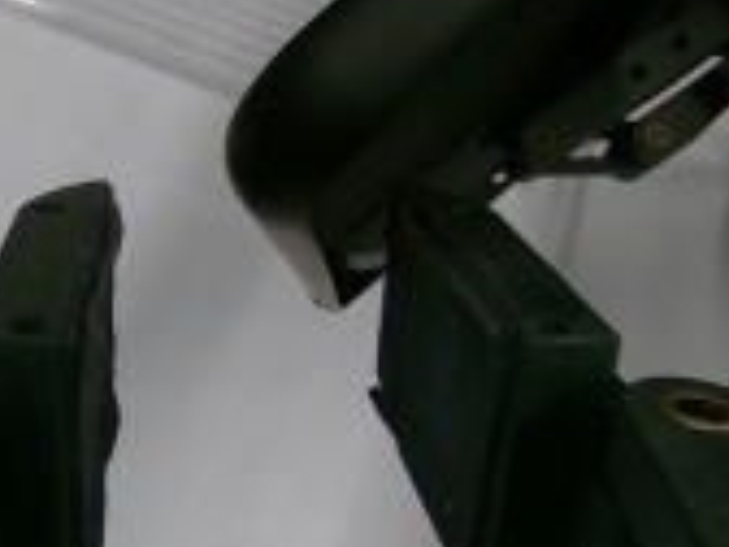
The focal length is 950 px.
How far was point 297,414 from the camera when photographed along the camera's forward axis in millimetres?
301

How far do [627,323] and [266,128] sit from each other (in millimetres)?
287

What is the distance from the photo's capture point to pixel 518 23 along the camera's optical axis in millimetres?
110

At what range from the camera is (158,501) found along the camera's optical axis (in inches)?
10.68

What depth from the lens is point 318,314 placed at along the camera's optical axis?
1.056 ft

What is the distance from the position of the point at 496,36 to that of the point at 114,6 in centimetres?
30.1

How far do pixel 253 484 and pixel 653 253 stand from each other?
0.189 metres

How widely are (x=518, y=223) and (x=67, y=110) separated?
17.6 cm

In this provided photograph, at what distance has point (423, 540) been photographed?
292 millimetres

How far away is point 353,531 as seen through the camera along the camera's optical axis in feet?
0.939

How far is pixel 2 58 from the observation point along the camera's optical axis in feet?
1.120

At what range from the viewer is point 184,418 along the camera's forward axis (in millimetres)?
288

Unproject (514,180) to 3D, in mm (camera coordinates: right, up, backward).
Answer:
(31, 20, -214)

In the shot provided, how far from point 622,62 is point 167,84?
206mm

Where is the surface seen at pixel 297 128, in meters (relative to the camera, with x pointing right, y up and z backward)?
(-0.007, 0.014, -0.091)

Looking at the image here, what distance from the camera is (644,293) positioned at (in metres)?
0.373

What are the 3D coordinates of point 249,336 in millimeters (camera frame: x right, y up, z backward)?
(-38, -21, -310)
